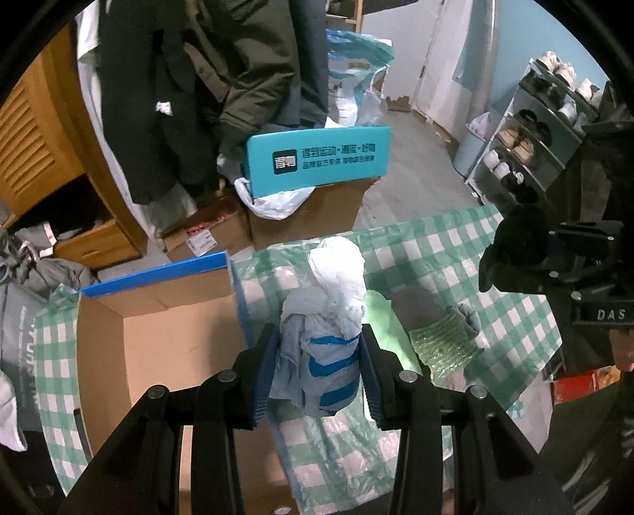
A string stretched from the point at (243, 410) to the point at (293, 127) would measure 542 mm.
The distance from the camera to the point at (378, 440) is 253 mm.
The range from the camera to the point at (293, 127) is 475 mm.
Ranking the point at (243, 410) and the point at (344, 191) by depth, the farther comes out as the point at (344, 191).
Out of the point at (419, 80) and the point at (375, 188), the one further from the camera is the point at (419, 80).
Between the point at (344, 191) and the point at (419, 80), the distance is 1545 mm.
The picture puts the point at (168, 98) at a depth of 328 mm.
Measured point to point, the point at (378, 440) and the point at (168, 98) are 683 mm apart.
